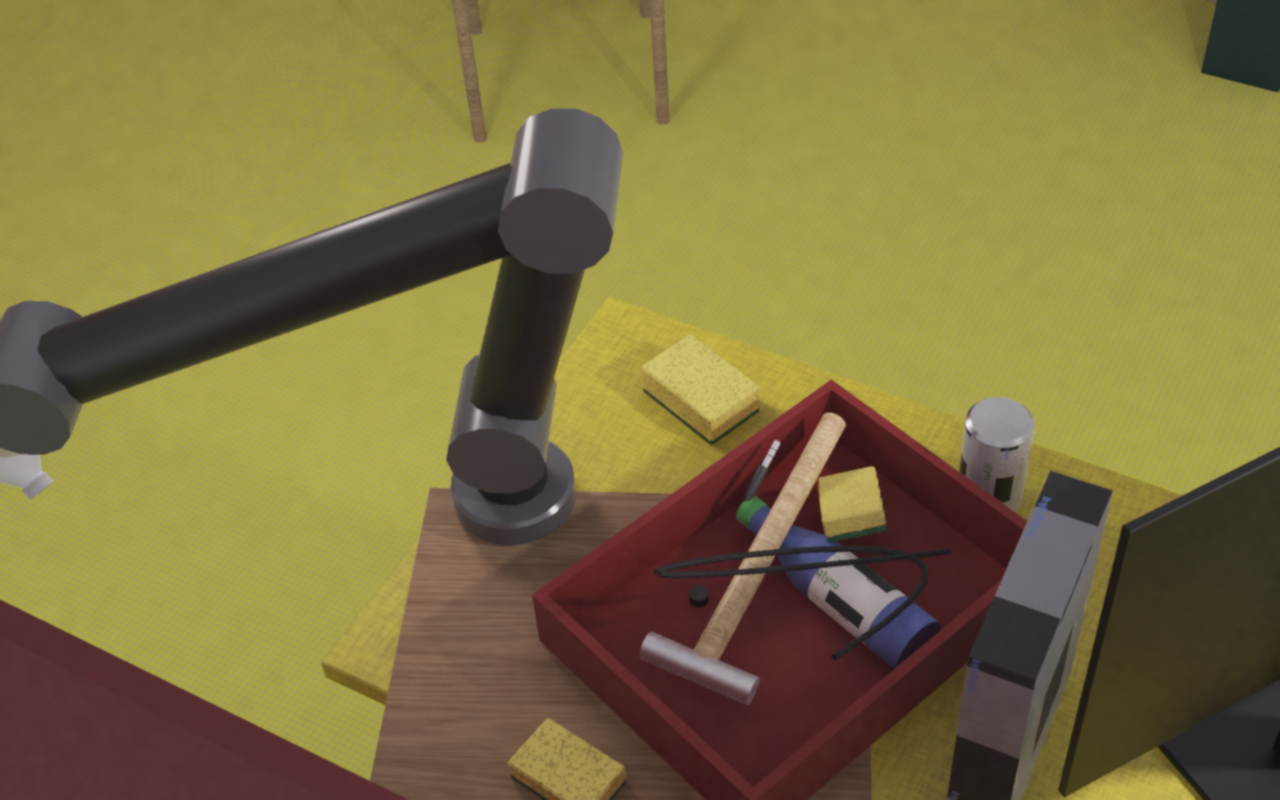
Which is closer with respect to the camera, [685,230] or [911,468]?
[911,468]

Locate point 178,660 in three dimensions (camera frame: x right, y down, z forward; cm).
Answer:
(-72.7, 41.0, 271.8)

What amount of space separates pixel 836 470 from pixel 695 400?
166 mm

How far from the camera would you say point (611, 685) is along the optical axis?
1584 millimetres

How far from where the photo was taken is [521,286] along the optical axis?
1.53 meters

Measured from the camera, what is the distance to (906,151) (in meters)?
3.47

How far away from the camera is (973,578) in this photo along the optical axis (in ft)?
5.57

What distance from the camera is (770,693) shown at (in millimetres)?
1620

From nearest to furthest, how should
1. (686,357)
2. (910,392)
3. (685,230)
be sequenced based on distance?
(686,357) < (910,392) < (685,230)

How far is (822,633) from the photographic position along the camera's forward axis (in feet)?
5.45

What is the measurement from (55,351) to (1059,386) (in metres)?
1.93

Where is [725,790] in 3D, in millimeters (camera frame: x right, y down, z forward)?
(74, 339, 1498)

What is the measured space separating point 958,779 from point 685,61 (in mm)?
2497

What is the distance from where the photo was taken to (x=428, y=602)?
171.6 cm

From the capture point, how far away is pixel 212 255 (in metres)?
3.37

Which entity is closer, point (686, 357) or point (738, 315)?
point (686, 357)

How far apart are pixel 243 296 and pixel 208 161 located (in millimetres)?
2164
